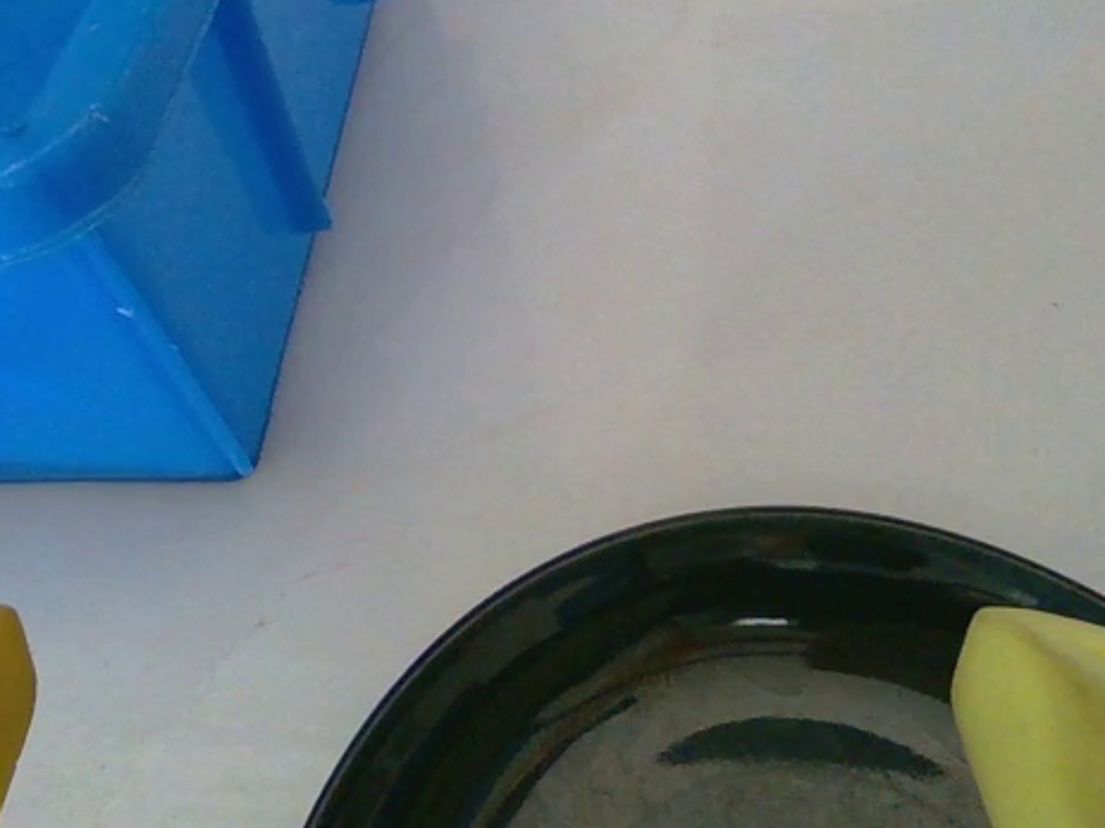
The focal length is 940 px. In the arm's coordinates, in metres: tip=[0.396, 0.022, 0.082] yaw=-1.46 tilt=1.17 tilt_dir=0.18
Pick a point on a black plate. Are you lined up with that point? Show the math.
Black plate: at (700, 705)
Spot straight below the gripper: (554, 813)
Offset right in the picture ~ 0.024 m
Offset up in the picture ~ 0.015 m
Picture right, in the arm's axes = (cos(yaw), sin(yaw)) = (cos(-1.46), sin(-1.46)) = (0.111, -0.994)
Picture up, in the arm's axes = (-sin(yaw), cos(yaw)) = (0.994, 0.111)
Move = offset right * picture right + offset up * picture up = 0.024 * (0.111, -0.994) + 0.015 * (0.994, 0.111) = (0.018, -0.022) m
Target = tip + move = (0.396, 0.022) + (0.018, -0.022) = (0.414, 0.000) m
Distance to move = sqrt(0.018**2 + (-0.022)**2) = 0.028 m
Lined up (within 0.02 m)? 0.028 >= 0.02, so no
